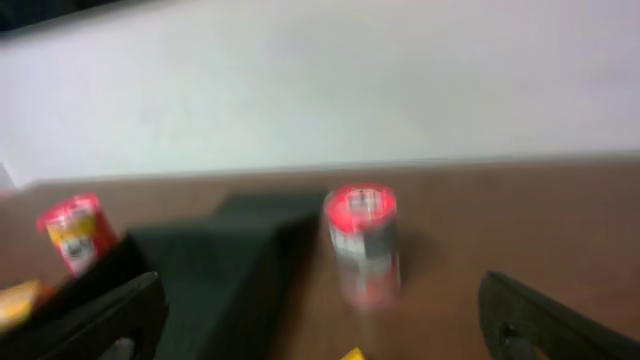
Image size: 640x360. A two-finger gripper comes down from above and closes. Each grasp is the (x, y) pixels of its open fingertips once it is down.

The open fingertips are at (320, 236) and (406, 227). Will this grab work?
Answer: Yes

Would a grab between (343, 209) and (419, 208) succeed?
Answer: No

